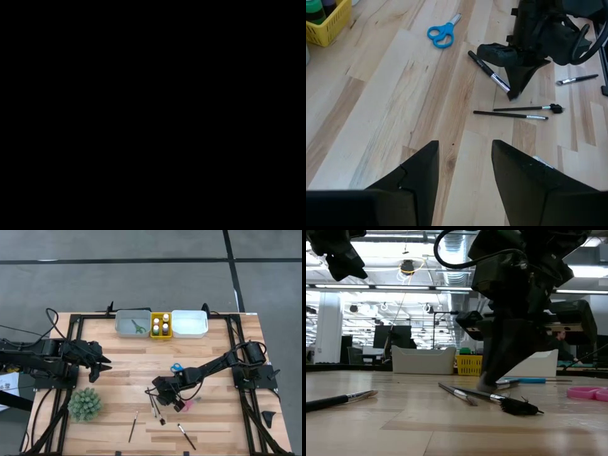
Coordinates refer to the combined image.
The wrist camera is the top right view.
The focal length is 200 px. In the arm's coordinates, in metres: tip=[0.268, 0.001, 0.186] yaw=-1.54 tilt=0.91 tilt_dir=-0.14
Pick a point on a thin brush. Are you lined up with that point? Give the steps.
Thin brush: at (490, 70)
Where the gripper would land, going straight down: (426, 203)
Error right in the picture ≈ 0.109 m
Error up in the picture ≈ 0.245 m
Picture right, in the arm's axes = (cos(yaw), sin(yaw)) = (cos(-1.54), sin(-1.54)) = (0.031, -1.000)
Picture up, in the arm's axes = (-sin(yaw), cos(yaw)) = (1.000, 0.031)
Move = error right × picture right + error up × picture up = 0.109 × (0.031, -1.000) + 0.245 × (1.000, 0.031) = (0.248, -0.101) m
Goal = tip + move = (0.268, 0.001) + (0.248, -0.101) = (0.516, -0.100) m
Length of the move = √(0.248² + (-0.101)²) = 0.268 m
Lined up (within 0.02 m)? 0.268 ≥ 0.02, so no
